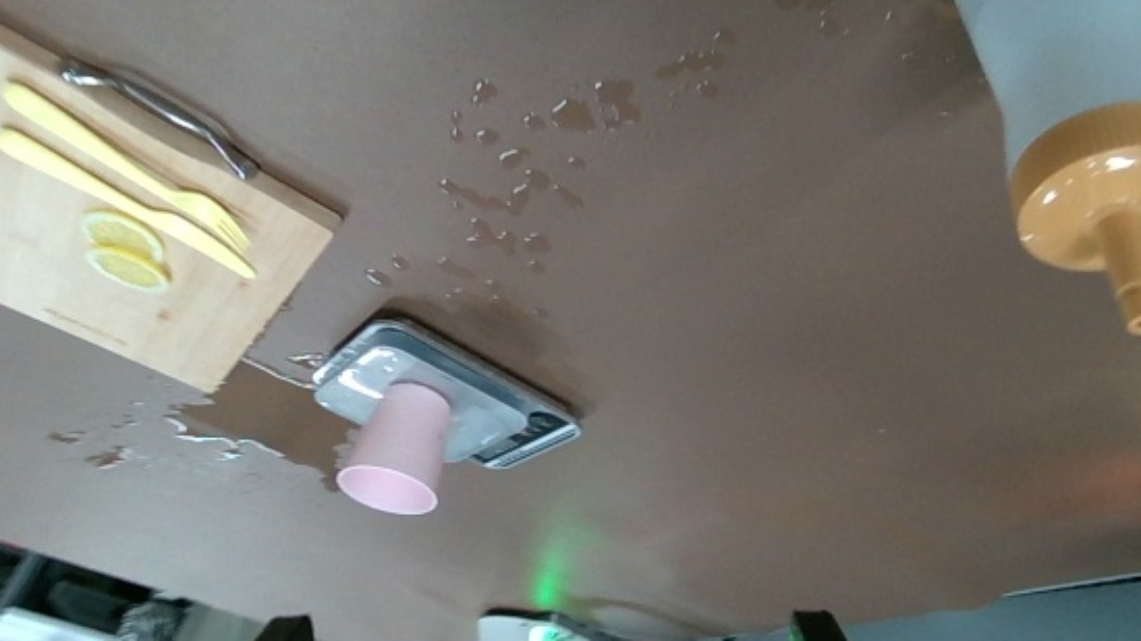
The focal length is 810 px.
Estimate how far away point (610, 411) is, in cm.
71.0
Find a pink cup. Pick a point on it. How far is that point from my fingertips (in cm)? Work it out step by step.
Where the fingertips would meet: pixel (555, 623), depth ≈ 16.4 cm
Pink cup: pixel (393, 467), depth ≈ 58.2 cm
Forward = object depth - fingertip depth = 58.2 - 16.4 = 41.8 cm
Right of the fingertips ≈ -14.5 cm
Down from the fingertips ≈ 3.9 cm
Total distance = √(forward² + right² + down²) = √(41.8² + (-14.5)² + 3.9²) = 44.4 cm
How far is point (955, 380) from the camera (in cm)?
58.9
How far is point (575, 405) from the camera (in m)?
0.709
